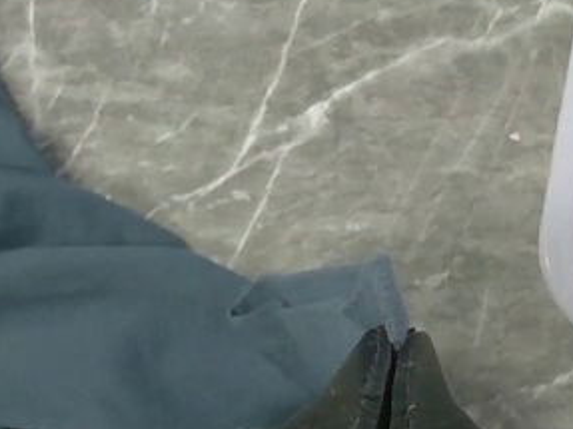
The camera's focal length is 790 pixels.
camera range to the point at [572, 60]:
0.288 metres
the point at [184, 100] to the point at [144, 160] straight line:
0.037 metres
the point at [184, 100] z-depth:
0.419 metres
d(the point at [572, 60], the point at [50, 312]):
0.247 metres
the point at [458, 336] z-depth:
0.370 metres
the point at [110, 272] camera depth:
0.366 metres
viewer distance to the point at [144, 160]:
0.414 metres
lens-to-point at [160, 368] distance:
0.358 metres
